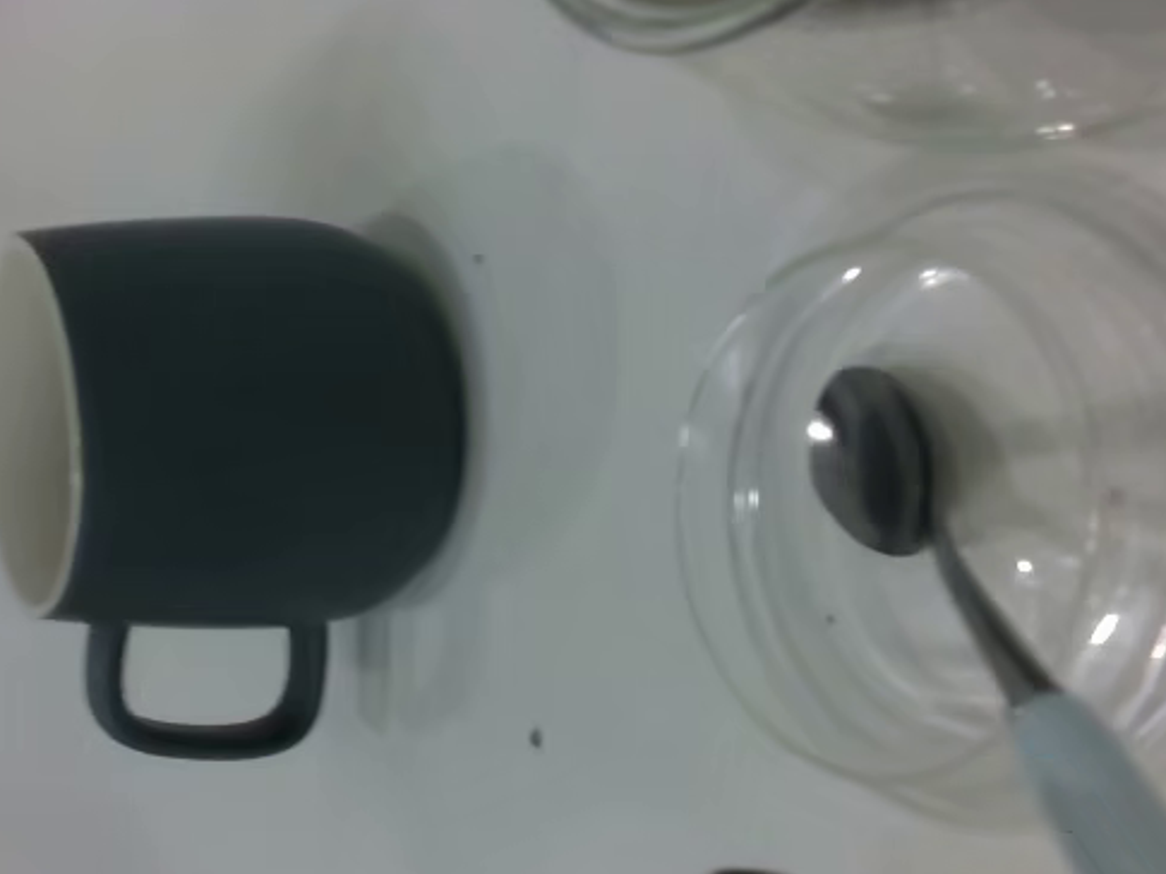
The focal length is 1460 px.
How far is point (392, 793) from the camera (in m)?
0.36
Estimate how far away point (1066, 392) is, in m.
0.19
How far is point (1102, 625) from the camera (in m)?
0.19
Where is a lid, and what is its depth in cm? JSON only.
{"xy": [725, 536], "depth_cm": 24.9}
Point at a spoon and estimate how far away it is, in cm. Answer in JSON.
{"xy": [872, 467], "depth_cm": 20.7}
